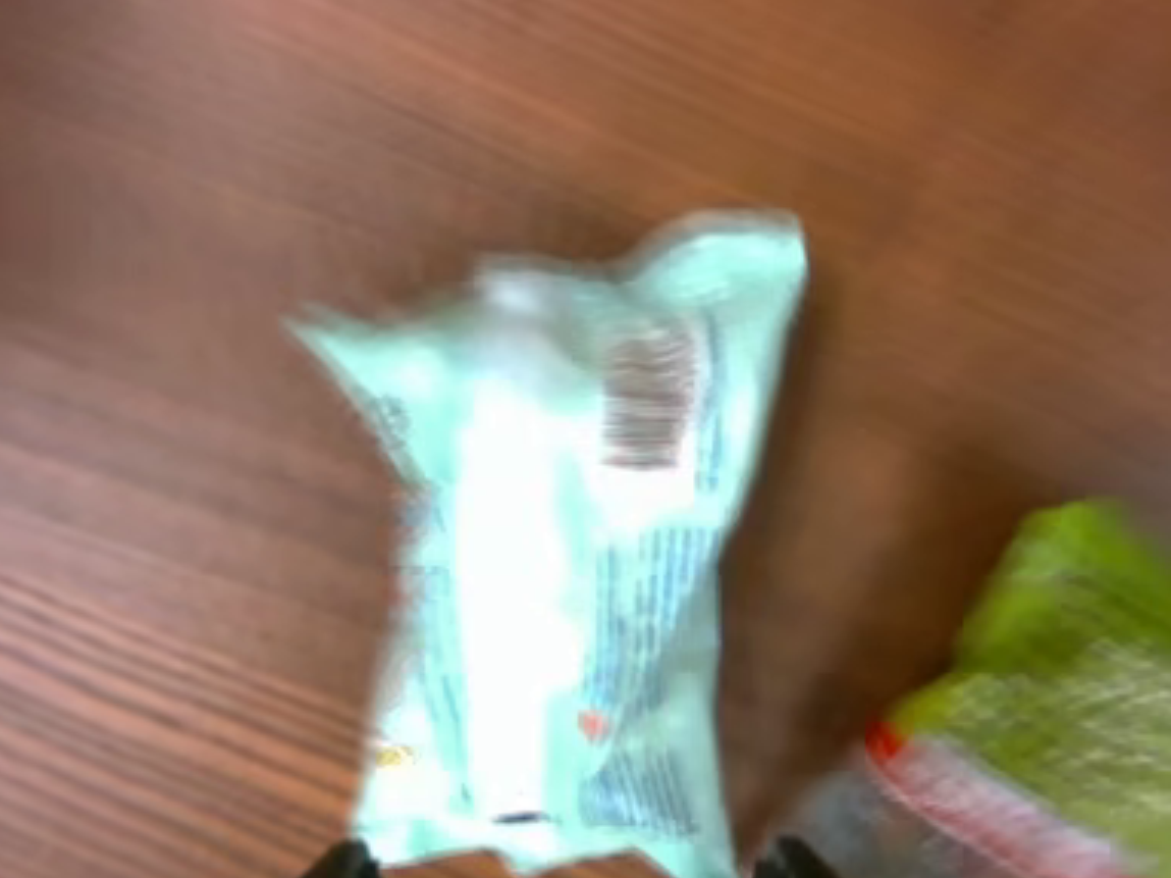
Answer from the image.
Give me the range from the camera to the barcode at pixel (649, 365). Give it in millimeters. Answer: 156
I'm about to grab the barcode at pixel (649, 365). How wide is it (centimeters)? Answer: 1.4
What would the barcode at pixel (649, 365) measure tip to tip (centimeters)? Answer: 2.2
